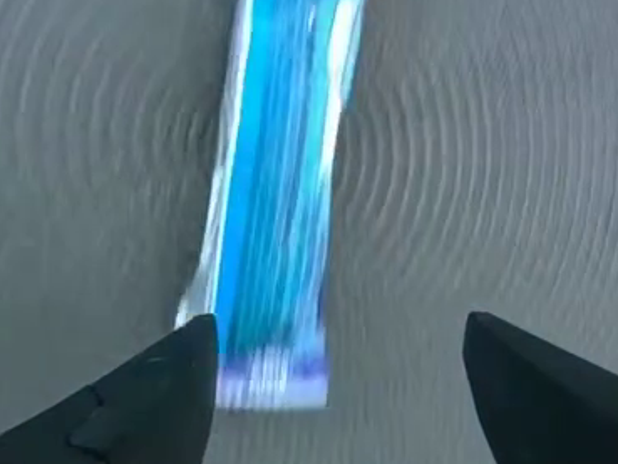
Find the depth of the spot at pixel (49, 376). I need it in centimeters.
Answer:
13.9 cm
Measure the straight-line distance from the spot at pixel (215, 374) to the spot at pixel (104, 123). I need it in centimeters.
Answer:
7.4 cm
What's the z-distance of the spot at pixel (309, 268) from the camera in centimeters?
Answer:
14.0 cm
